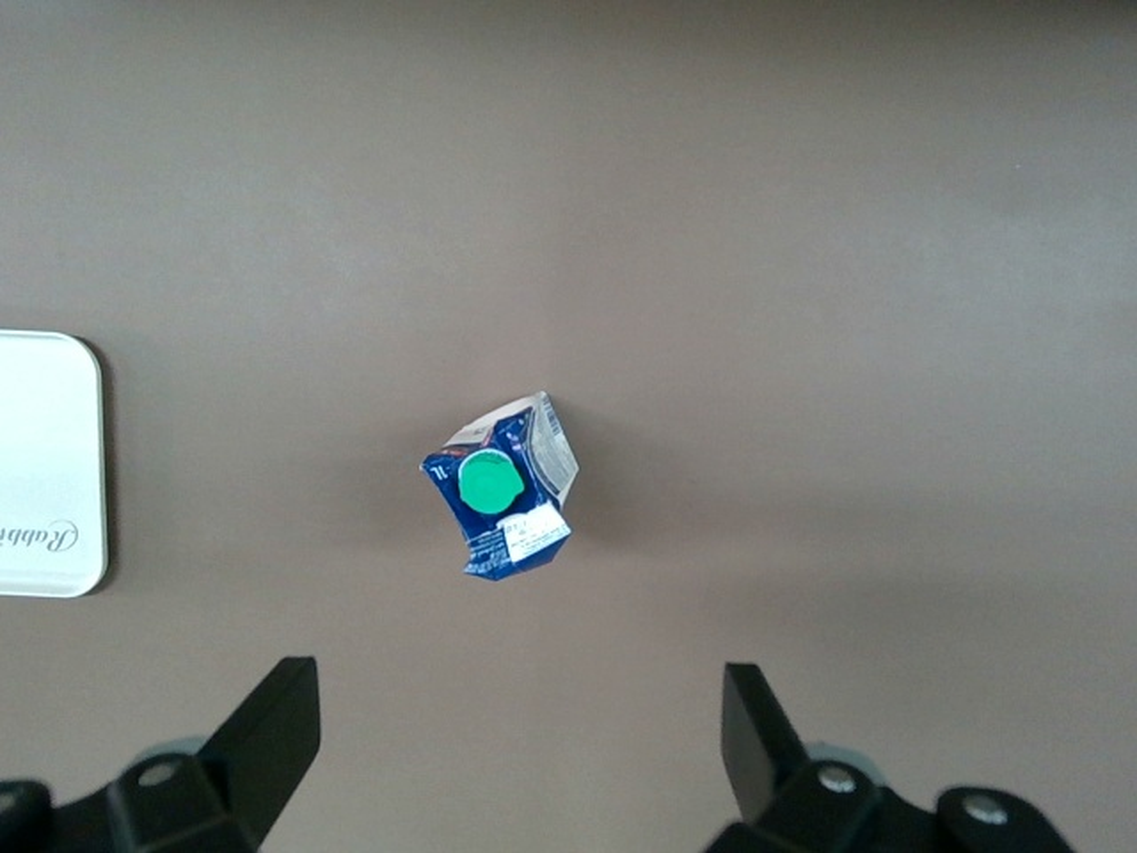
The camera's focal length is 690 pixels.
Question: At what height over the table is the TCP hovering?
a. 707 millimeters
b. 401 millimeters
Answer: b

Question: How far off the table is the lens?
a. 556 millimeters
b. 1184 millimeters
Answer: a

